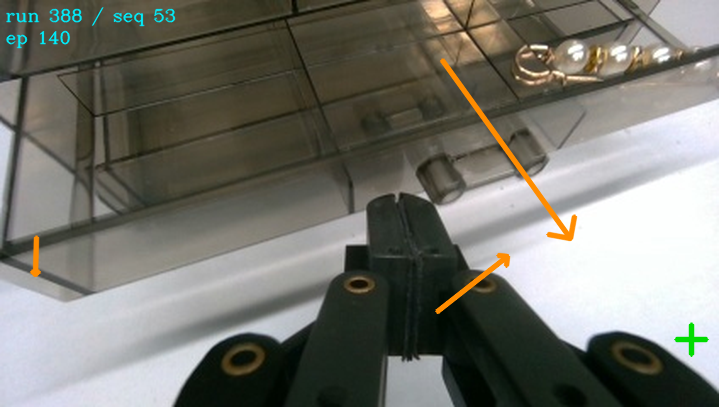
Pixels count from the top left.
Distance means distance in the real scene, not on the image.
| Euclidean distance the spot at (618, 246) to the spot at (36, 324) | 8.7 inches |
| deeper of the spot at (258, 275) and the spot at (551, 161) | the spot at (551, 161) |
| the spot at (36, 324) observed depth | 5.1 inches |
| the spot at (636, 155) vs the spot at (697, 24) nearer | the spot at (636, 155) |
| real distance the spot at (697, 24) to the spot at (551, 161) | 5.7 inches |
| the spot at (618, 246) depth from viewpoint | 5.7 inches |
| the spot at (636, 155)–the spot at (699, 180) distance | 1.0 inches |
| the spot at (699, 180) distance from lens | 6.3 inches |
